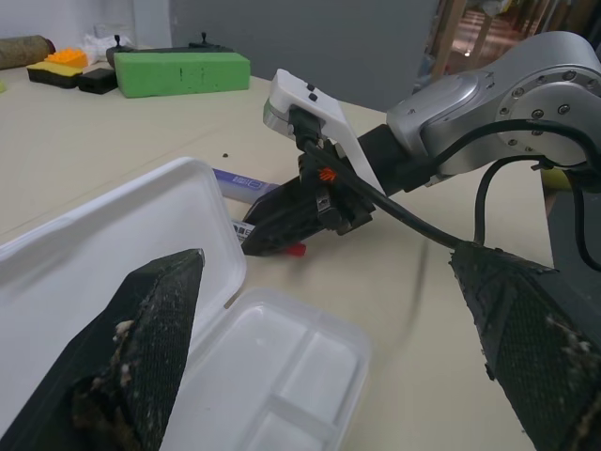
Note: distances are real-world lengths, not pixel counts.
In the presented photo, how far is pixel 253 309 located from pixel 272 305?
0.044 ft

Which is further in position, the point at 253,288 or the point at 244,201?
the point at 244,201

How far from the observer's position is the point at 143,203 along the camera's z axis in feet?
0.595

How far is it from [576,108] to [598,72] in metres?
0.020

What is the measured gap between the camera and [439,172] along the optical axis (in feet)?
0.844

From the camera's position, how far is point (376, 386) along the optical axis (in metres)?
0.216

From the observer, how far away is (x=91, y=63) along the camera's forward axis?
64.1cm

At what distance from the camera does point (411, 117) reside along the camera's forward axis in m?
0.248

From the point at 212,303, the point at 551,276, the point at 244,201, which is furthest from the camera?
the point at 244,201

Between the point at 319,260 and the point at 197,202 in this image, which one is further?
the point at 319,260

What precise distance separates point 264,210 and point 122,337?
22.8 centimetres

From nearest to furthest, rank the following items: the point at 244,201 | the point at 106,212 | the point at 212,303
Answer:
the point at 106,212, the point at 212,303, the point at 244,201

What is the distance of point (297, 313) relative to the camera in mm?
246

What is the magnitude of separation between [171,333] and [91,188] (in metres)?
0.325

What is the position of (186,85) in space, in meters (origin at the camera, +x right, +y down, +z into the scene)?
(-0.182, -0.227, 0.585)

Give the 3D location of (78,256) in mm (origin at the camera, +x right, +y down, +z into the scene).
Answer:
(-93, 12, 153)

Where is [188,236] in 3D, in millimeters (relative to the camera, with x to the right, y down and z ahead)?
(-64, 5, 210)

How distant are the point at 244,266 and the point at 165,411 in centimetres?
17.9

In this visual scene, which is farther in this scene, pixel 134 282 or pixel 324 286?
pixel 324 286

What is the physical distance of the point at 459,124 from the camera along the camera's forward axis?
23.4cm

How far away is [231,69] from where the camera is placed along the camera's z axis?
1.988 ft

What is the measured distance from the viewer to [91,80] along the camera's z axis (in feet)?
1.788

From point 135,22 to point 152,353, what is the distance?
1013 millimetres
